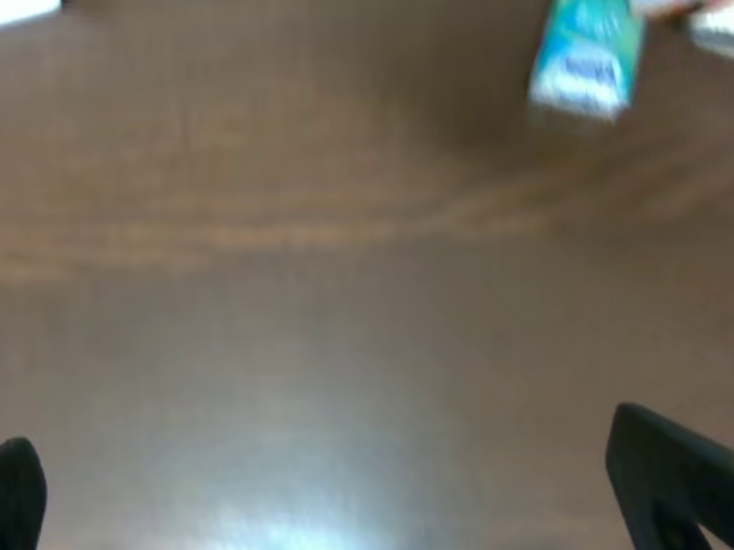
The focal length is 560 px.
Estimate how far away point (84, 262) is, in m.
0.385
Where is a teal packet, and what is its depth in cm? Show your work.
Pixel: (588, 58)
Endpoints: (545, 34), (639, 53)
Size in pixels = sqrt((639 - 545)^2 + (53 - 34)^2) = 96 px
Physical size: about 5.4 cm
Distance = focal length * physical size / size in pixels = 560 * 5.4 / 96 = 31.5 cm
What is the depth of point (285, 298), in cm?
36.0
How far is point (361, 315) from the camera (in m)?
0.351
